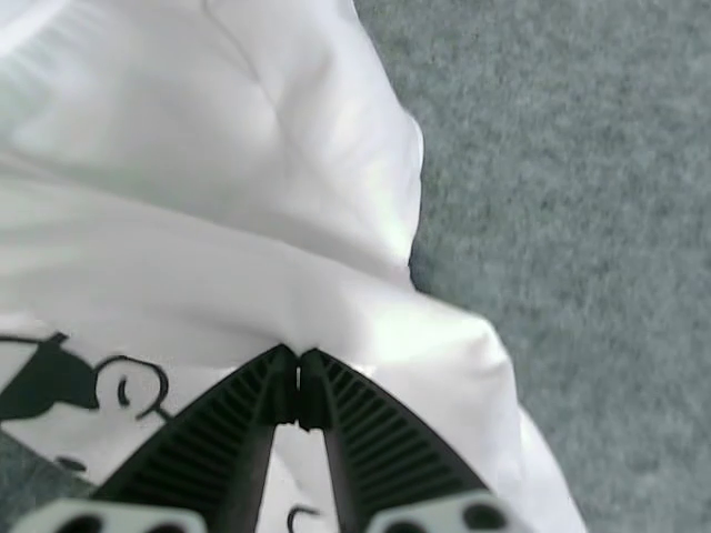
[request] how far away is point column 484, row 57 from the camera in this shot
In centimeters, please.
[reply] approx. 19.8cm
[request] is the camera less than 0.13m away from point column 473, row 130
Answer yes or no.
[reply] no
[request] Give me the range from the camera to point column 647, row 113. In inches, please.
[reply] approx. 7.8in
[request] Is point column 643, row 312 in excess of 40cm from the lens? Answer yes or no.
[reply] no
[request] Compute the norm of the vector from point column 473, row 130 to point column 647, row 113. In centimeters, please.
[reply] approx. 7.0cm
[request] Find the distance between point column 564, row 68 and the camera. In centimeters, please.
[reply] approx. 19.9cm
